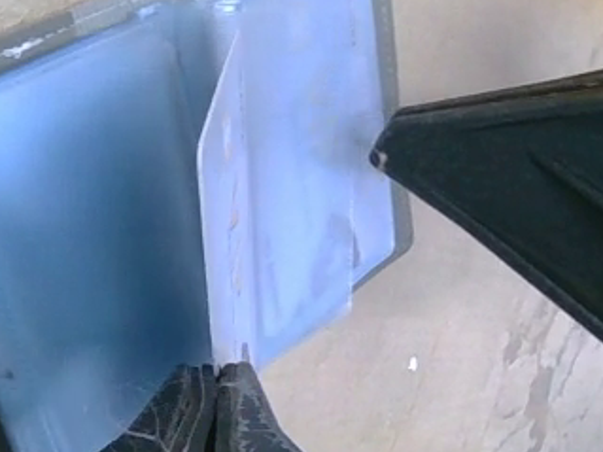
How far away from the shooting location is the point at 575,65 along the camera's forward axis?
344 mm

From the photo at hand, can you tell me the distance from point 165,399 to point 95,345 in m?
0.041

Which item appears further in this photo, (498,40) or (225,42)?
(498,40)

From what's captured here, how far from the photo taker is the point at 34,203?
13.9 cm

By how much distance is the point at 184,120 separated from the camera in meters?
0.167

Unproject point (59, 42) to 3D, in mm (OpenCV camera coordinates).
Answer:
(-47, -35, 156)

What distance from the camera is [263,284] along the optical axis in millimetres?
200

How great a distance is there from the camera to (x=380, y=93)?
225 mm

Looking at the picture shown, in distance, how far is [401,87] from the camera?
250 mm

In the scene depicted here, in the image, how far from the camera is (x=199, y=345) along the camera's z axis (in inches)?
7.01

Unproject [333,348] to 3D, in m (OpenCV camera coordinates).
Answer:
(0.009, 0.037, 0.248)

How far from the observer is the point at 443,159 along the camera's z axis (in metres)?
0.189

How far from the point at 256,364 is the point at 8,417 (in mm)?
73

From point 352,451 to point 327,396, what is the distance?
0.094 ft

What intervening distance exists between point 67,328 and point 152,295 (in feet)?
0.069

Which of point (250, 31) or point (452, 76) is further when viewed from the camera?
point (452, 76)

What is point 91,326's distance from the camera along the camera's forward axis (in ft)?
0.500

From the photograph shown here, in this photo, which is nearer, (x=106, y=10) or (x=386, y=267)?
(x=106, y=10)

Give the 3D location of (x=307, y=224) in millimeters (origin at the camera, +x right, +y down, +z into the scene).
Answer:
(1, 0, 209)

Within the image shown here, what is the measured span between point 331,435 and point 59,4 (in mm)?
159

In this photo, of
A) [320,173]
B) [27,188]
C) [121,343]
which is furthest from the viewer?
[320,173]

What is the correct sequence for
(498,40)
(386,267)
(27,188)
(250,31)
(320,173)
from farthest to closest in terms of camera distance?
1. (498,40)
2. (386,267)
3. (320,173)
4. (250,31)
5. (27,188)

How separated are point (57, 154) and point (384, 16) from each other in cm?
11.4
